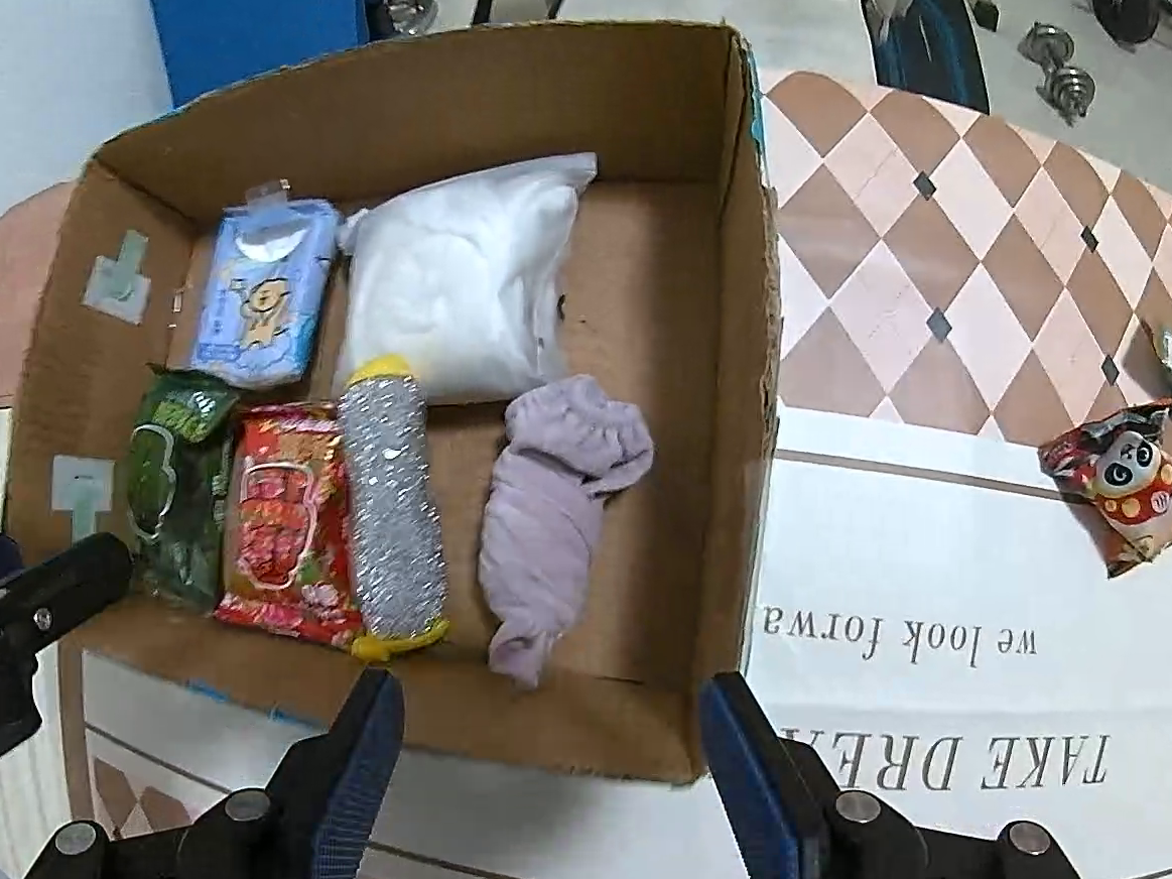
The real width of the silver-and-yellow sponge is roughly 3.4 cm.
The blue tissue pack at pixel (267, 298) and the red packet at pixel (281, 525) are 11.4 cm apart.
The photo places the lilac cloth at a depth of 23.1 cm.
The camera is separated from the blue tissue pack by 27.2 cm.
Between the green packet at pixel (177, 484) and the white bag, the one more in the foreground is the white bag.
